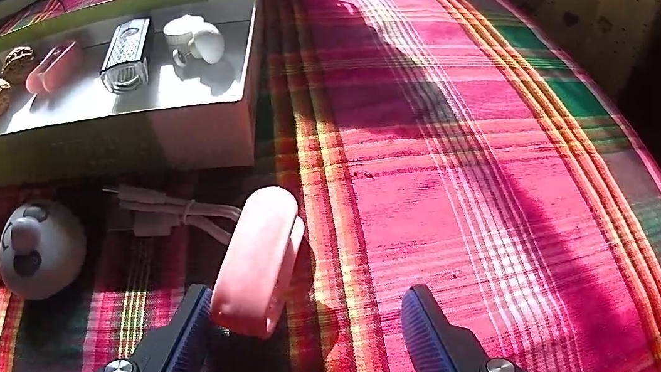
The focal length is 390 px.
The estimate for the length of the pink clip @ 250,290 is 0.047 metres.
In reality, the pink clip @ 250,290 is 0.021 metres wide.
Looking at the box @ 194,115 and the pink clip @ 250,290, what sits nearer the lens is the pink clip.
